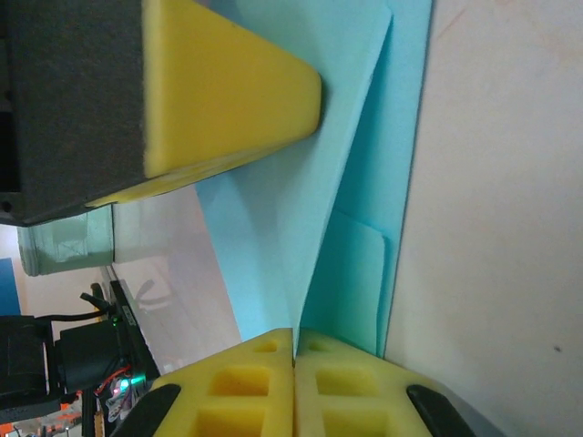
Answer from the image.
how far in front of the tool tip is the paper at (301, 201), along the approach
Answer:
About 2.0 centimeters.
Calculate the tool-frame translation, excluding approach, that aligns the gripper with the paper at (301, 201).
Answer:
Right by 0.2 centimeters, then up by 3.3 centimeters.
